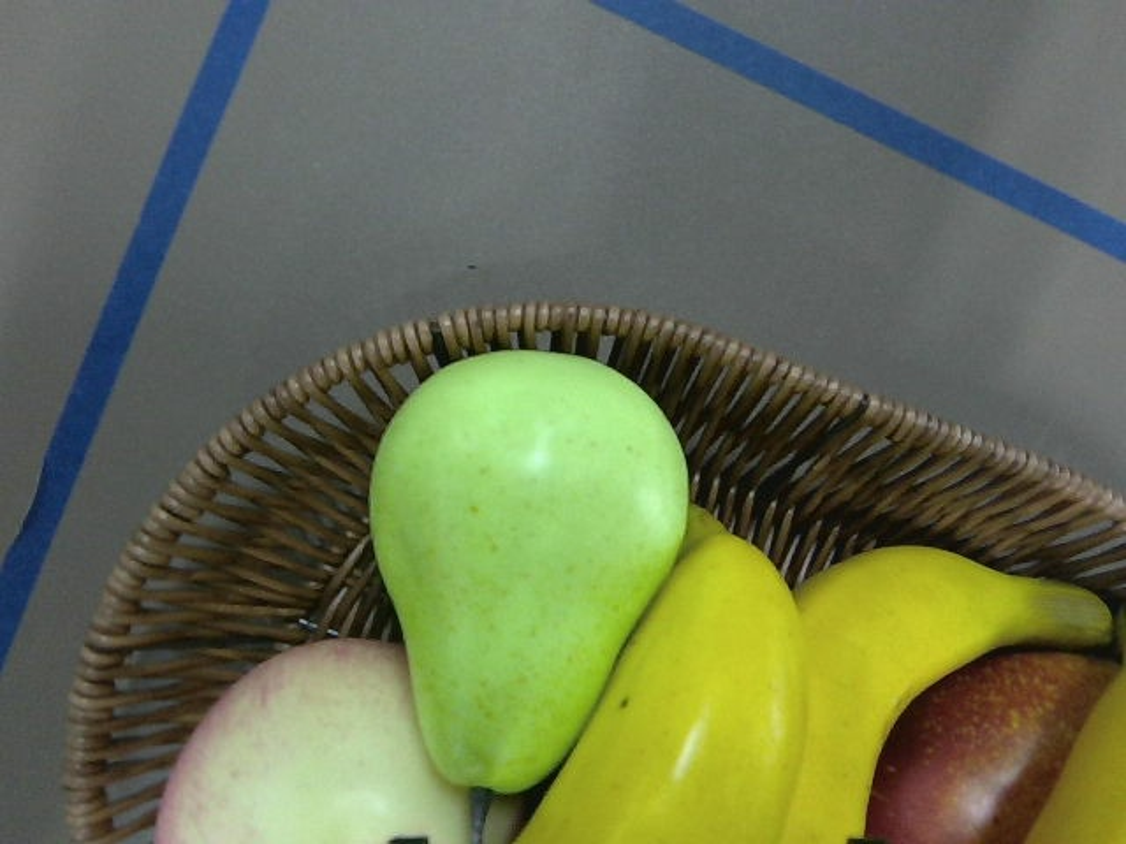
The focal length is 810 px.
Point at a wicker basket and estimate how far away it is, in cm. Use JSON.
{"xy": [248, 563], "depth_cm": 20.7}
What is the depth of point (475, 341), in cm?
18.8
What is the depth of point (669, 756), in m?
0.142
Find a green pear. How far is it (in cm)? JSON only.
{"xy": [530, 473], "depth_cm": 15.4}
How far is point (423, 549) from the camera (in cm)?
15.7
